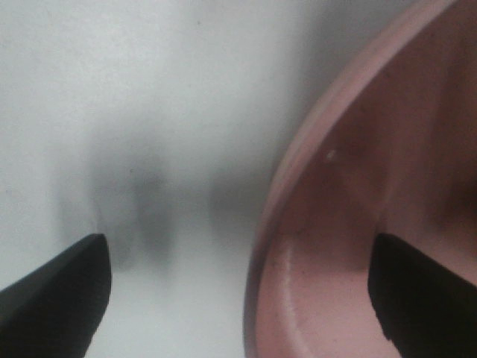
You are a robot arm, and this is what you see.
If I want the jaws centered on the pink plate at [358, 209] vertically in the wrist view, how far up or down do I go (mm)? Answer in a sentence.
Move 17 mm up.

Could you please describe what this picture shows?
The picture is a blurry close-up of a pinkish, plate-like object with a curved rim on a pale grey surface, with dark gripper fingertips at the lower corners.

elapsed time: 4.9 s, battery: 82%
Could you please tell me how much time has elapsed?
The elapsed time is 4.9 s.

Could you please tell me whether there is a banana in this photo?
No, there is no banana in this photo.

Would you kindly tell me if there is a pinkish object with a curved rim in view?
Yes, a pinkish object with a curved rim is in view.

